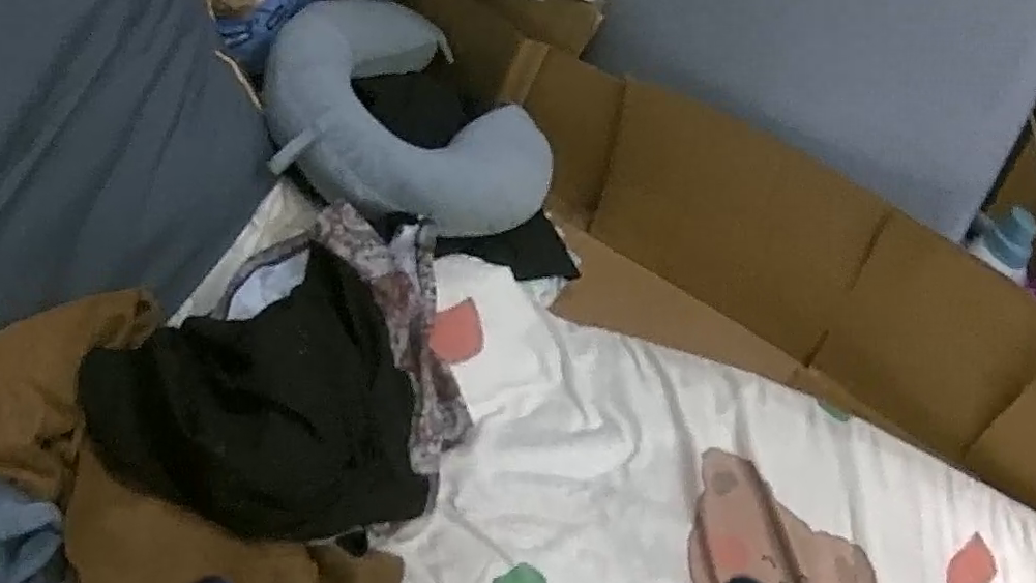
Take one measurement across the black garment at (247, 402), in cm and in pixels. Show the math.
Actual size ≈ 17.4 cm
Edge pixels: (207, 318), (314, 540)
Size in the image = √((314 - 207)² + (540 - 318)²) = 246 px
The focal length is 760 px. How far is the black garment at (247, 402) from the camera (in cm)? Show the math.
Distance = focal length · actual size / size in the image = 760 · 17.4 / 246 = 53.8 cm
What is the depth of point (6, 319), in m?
0.51
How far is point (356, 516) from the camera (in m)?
0.54
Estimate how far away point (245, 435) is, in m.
0.48
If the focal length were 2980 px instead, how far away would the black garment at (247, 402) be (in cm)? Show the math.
Distance = focal length · actual size / size in the image = 2980 · 17.4 / 246 = 210.8 cm
